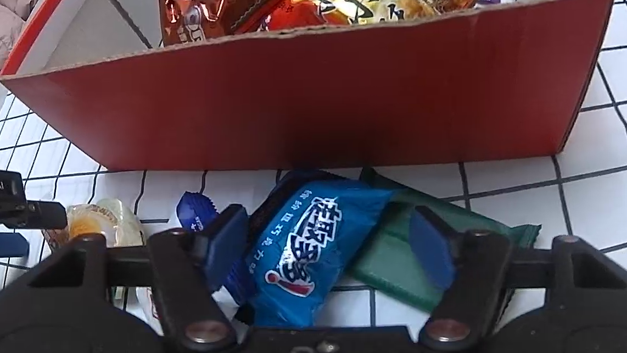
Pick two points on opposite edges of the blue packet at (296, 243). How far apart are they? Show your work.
Actual span ≈ 3.9 cm
Edges: (263, 226), (344, 268)
Span in the image = sqrt((344 - 263)^2 + (268 - 226)^2) = 91 px
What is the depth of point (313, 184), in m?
0.175
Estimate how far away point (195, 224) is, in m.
0.174
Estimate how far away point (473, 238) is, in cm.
9.2
